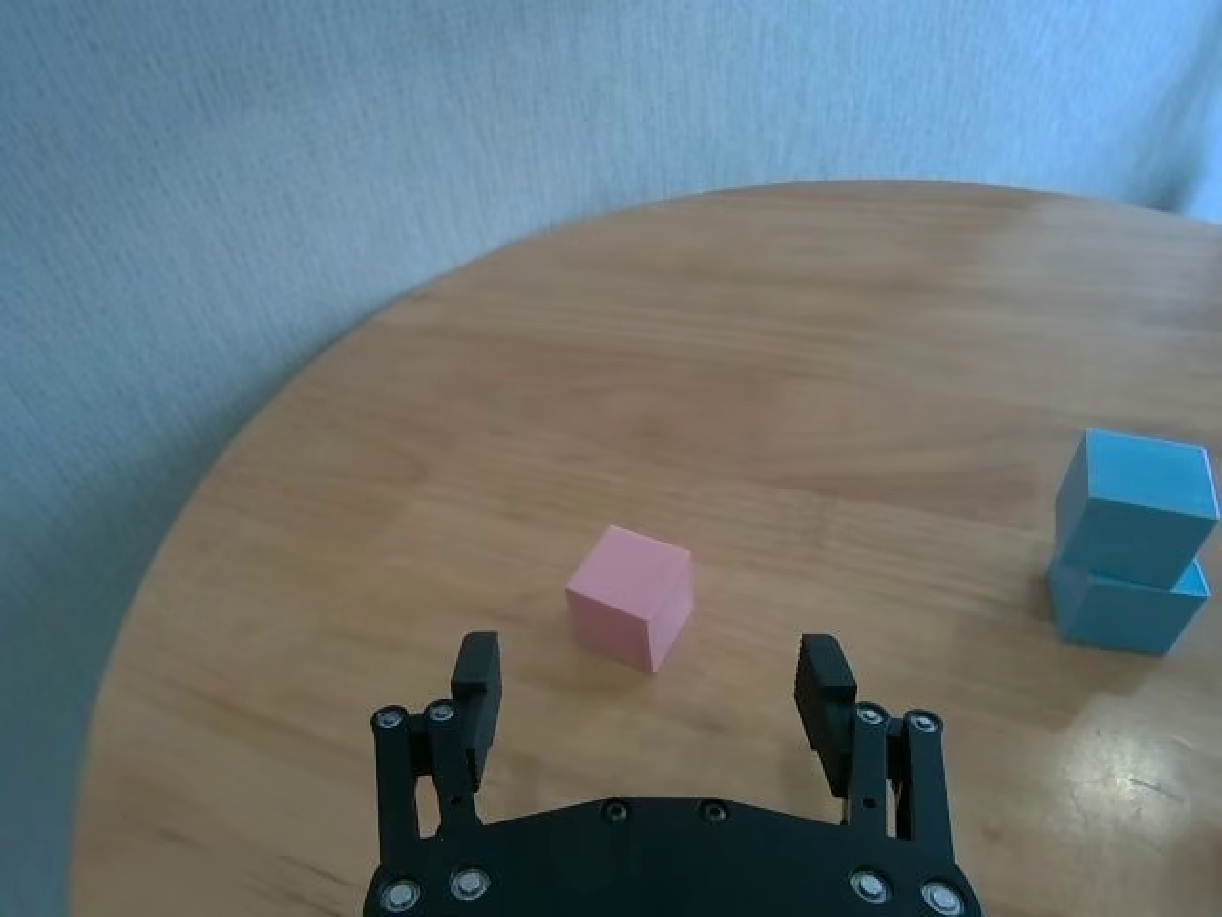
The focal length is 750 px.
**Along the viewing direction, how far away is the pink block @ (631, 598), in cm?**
Approx. 22.9 cm.

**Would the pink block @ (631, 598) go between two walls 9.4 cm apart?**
Yes.

